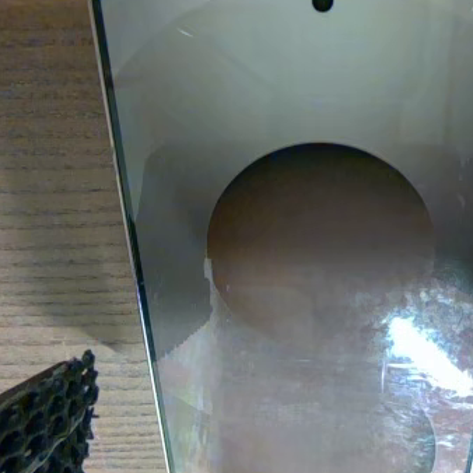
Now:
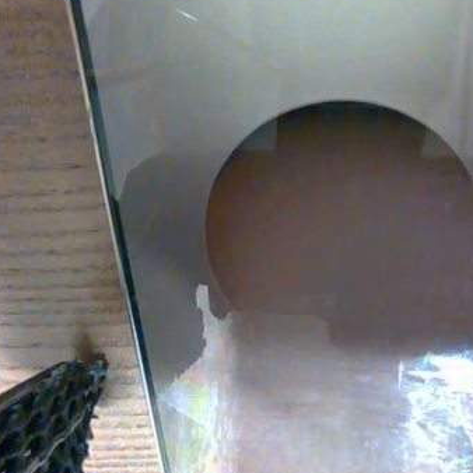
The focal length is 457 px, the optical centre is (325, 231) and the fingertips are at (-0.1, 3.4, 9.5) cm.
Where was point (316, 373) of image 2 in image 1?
[298, 364]
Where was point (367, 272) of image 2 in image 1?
[342, 280]
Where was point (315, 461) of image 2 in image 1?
[297, 441]
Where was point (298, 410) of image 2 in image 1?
[283, 397]
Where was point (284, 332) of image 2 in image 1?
[272, 328]
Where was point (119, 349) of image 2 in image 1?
[129, 345]
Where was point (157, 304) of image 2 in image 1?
[165, 302]
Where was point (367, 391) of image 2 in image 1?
[342, 380]
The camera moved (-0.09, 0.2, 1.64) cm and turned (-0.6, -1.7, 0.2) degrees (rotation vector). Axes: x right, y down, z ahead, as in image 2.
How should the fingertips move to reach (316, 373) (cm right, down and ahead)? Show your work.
In image 1: (298, 364)
Lens distortion: small
With the camera's turn undone = (298, 364) rotated by (0.6, 1.7, -0.2) degrees = (312, 359)
Disparity in y = 359 - 373 = -14 px
Pixels from centre = 359 - 231 = 128 px
Depth = (focal length × move down - pixels from centre × move ahead) / disparity = (457 × 0.2 - 128 × 1.64) / (-14) = (91.4 - 209.92) / (-14) = -118.52 / (-14) = 8.5 cm
Right of the camera = (x - centre x) × depth / focal length = (316 - 325) × 8.5 / 457 = -0.2 cm
Down from the camera = (y - centre y) × depth / focal length = (373 - 231) × 8.5 / 457 = 2.6 cm
Offset = (right, down, depth) - fingertips = (-0.2, 2.6, 8.5) - (-0.1, 3.4, 9.5) = (-0.1, -0.8, -1.0) cm
Between the fingers? maybe
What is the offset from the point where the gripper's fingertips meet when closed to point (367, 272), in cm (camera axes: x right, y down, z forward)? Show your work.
In image 1: (342, 280)
Lens distortion: small
With the camera's turn undone = (342, 280) rotated by (0.6, 1.7, -0.2) degrees = (356, 275)
Disparity in x = 356 - 367 = -11 px
Pixels from centre = 356 - 325 = 31 px
Depth = (focal length × move right - pixels from centre × move ahead) / disparity = (457 × (-0.09) - 31 × 1.64) / (-11) = (-41.13 - 50.84) / (-11) = -91.97 / (-11) = 8.4 cm
Right of the camera = (x - centre x) × depth / focal length = (367 - 325) × 8.4 / 457 = 0.8 cm
Down from the camera = (y - centre y) × depth / focal length = (272 - 231) × 8.4 / 457 = 0.8 cm
Offset = (right, down, depth) - fingertips = (0.8, 0.8, 8.4) - (-0.1, 3.4, 9.5) = (0.9, -2.6, -1.1) cm
Between the fingers? no
